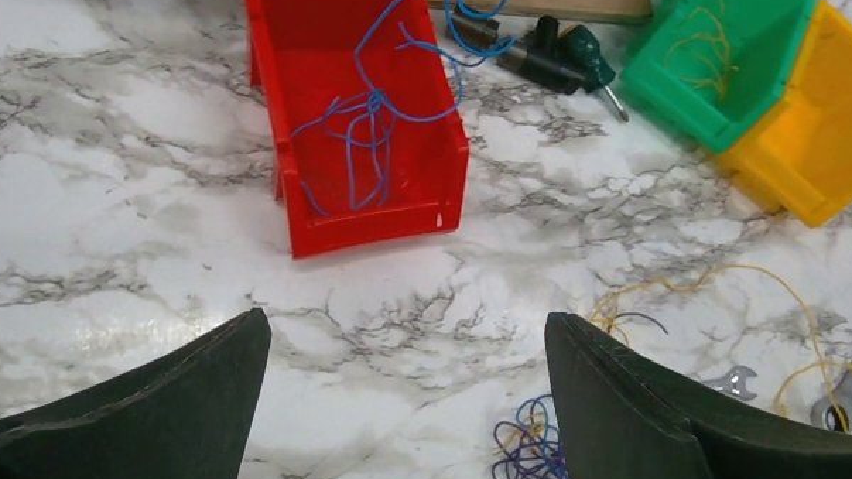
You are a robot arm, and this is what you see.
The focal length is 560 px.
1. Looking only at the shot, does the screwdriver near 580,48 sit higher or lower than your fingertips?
higher
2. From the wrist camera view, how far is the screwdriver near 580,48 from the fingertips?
40.8 cm
